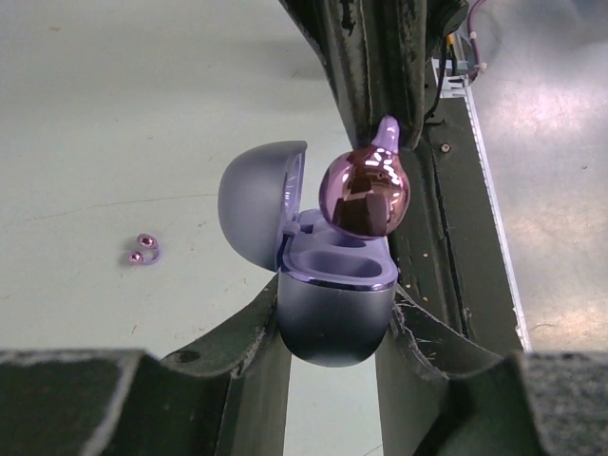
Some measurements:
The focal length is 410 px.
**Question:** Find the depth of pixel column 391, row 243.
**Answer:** 41.8 cm

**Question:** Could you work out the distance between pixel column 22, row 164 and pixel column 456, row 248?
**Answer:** 43.1 cm

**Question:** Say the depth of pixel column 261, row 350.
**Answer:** 8.1 cm

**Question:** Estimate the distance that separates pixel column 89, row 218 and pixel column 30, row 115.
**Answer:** 12.4 cm

